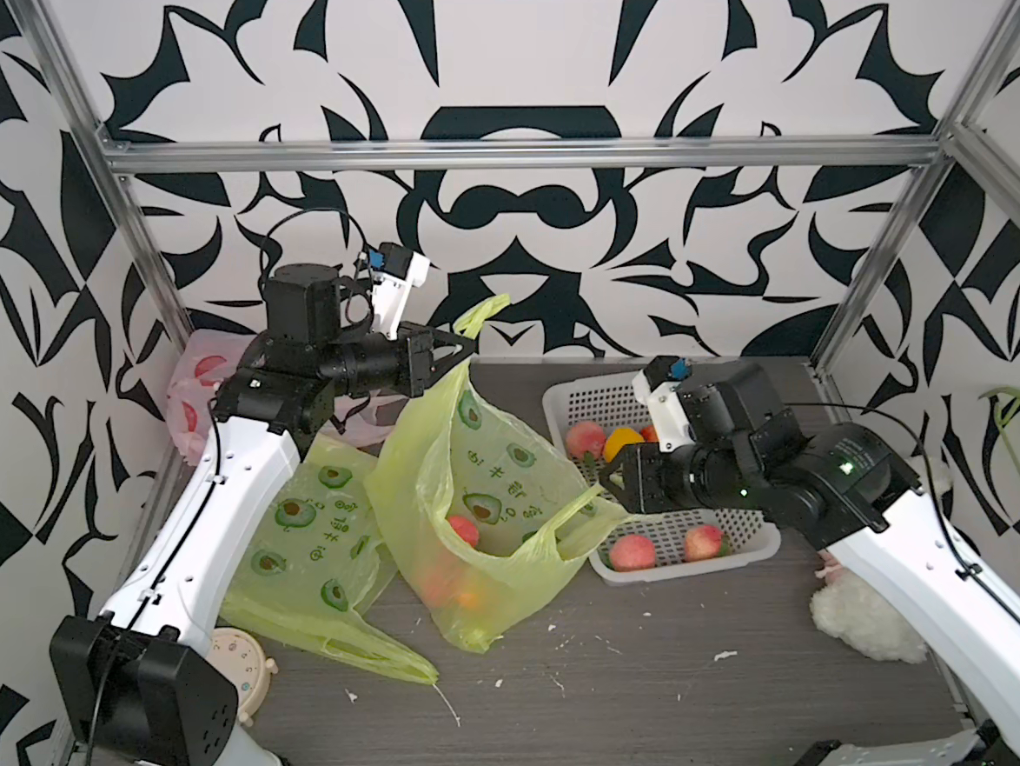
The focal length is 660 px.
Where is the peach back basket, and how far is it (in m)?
(704, 541), 0.925 m
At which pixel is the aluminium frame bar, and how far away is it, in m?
(117, 151), 0.930 m
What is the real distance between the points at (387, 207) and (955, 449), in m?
0.904
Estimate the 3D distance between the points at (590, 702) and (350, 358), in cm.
54.6
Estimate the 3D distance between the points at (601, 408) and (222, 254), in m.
0.675
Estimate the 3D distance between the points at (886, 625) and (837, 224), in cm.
62.0
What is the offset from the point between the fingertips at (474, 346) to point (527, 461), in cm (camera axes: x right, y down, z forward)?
6.1, 12.8, 5.1
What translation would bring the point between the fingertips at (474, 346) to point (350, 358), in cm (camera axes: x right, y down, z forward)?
-11.7, 2.3, -9.3
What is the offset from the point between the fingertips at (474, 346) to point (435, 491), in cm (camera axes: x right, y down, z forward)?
-4.4, 16.1, 2.2
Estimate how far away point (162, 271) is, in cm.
109.5
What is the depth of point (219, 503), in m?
0.483
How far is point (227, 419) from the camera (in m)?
0.530
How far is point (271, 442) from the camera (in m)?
0.517
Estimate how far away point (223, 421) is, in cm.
52.9
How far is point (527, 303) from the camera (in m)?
1.165
